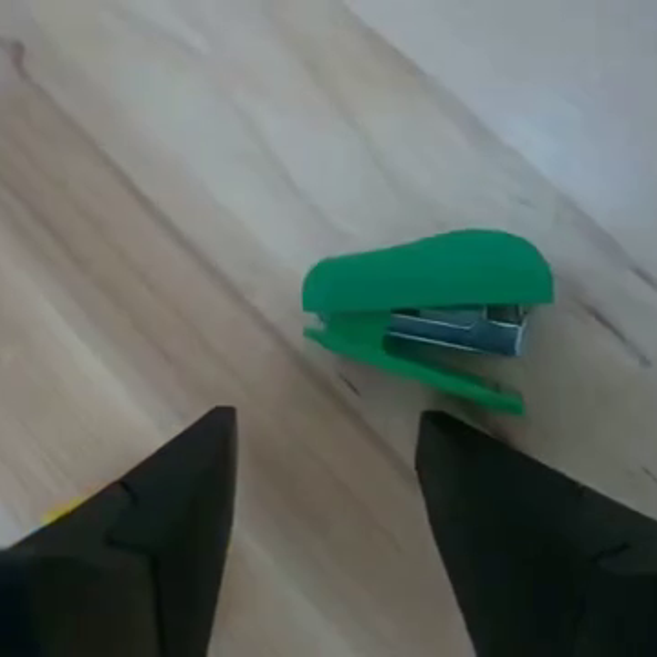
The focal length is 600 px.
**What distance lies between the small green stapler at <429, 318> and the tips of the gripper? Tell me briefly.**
The distance from the fingertips to the small green stapler at <429, 318> is 3 cm.

